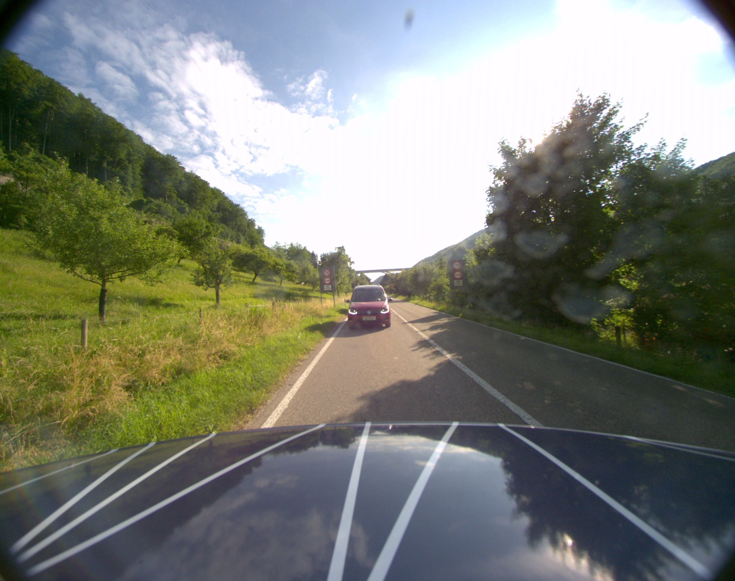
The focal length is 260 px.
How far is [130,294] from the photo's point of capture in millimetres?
17242

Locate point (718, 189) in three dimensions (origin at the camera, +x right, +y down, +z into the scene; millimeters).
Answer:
(9292, -2746, 6867)

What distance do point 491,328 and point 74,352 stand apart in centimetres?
1191

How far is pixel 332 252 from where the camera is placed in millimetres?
42025

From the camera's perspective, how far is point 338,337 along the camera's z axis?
9.35 m

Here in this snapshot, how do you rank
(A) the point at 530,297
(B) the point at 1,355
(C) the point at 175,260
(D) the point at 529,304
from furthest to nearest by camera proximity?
(A) the point at 530,297 → (D) the point at 529,304 → (C) the point at 175,260 → (B) the point at 1,355

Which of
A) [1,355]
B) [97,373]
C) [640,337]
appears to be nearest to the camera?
[97,373]

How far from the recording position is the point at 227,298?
976 inches

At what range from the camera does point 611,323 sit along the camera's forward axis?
11880mm

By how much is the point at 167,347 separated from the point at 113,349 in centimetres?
103

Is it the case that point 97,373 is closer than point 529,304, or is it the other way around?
point 97,373

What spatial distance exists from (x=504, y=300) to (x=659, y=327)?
224 inches

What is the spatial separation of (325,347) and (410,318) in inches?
300

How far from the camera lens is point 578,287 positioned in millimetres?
9179

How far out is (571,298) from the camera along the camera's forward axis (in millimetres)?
10231

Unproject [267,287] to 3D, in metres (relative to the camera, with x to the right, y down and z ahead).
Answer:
(-15.53, -0.94, 39.60)

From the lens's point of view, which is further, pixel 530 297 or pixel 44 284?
pixel 44 284

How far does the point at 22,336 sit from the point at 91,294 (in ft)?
32.7

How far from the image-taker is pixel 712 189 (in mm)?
7028

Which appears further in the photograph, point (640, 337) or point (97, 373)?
point (640, 337)

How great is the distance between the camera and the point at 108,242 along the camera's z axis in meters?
7.80

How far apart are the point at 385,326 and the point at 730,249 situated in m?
8.35

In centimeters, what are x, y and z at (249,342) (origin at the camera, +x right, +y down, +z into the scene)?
(-342, 140, 737)
